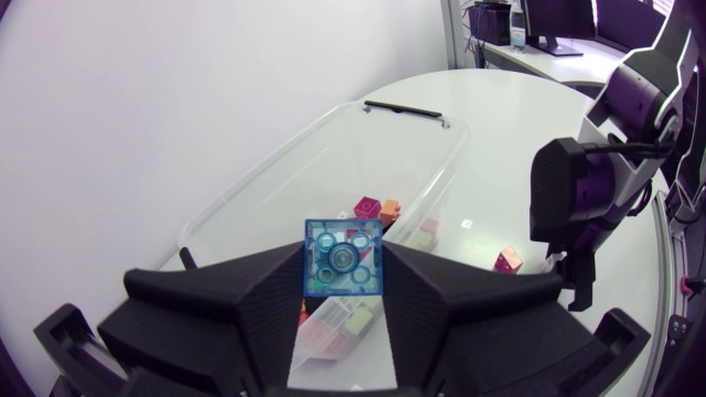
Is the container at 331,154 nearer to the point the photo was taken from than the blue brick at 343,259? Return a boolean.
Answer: False
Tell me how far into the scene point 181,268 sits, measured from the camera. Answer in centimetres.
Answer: Roughly 41.3 centimetres.
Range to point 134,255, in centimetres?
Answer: Roughly 38.0 centimetres.
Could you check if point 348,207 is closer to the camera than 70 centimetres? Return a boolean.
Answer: True
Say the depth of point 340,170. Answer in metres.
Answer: Roughly 0.356 metres.
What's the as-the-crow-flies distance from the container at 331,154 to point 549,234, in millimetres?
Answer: Roughly 281 millimetres.
